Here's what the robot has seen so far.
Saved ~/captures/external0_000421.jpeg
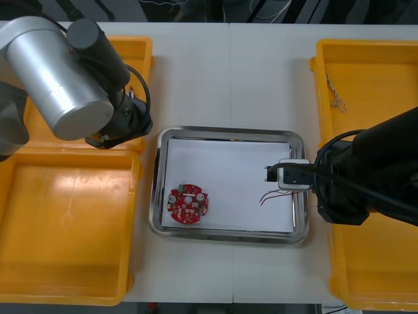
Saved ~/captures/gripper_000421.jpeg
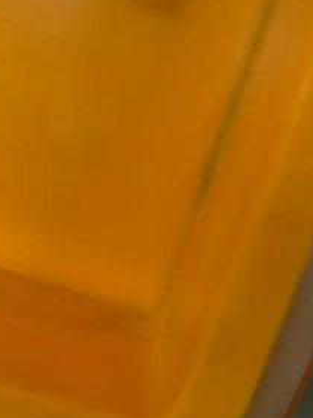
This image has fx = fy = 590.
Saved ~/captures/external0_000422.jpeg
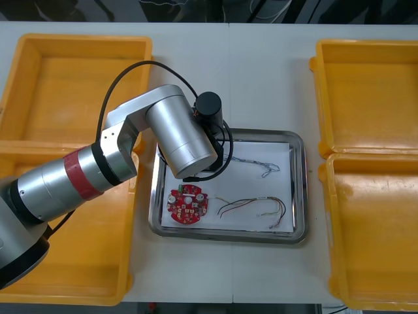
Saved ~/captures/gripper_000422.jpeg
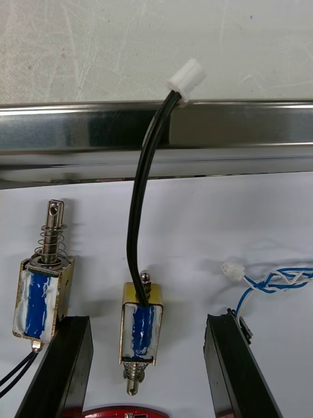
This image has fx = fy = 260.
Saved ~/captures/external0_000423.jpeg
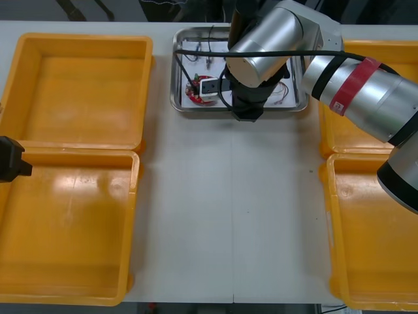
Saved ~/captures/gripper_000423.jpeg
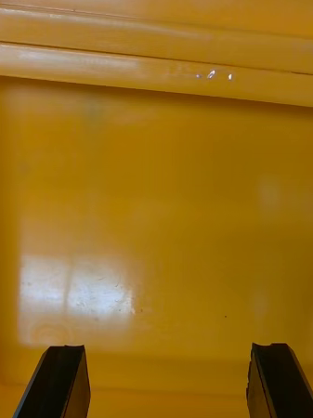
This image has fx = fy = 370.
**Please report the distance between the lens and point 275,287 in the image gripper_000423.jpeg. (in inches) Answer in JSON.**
{"result_in": 11.6}

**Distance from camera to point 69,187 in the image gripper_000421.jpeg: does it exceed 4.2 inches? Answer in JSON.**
{"result": true}

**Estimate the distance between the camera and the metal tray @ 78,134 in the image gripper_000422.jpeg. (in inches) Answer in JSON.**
{"result_in": 2.5}

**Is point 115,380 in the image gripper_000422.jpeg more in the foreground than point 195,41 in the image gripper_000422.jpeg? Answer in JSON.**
{"result": false}

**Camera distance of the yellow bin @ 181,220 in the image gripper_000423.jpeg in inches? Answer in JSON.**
{"result_in": 10.7}

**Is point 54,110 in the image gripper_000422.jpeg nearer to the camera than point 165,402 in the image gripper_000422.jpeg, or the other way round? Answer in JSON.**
{"result": "point 54,110 in the image gripper_000422.jpeg"}

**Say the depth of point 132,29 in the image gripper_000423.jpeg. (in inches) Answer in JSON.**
{"result_in": 6.4}

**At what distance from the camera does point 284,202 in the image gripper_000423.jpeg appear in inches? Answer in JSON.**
{"result_in": 10.4}

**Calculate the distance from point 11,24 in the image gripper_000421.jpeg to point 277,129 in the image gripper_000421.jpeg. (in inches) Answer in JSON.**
{"result_in": 3.9}

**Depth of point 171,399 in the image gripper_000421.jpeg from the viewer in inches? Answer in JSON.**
{"result_in": 5.7}

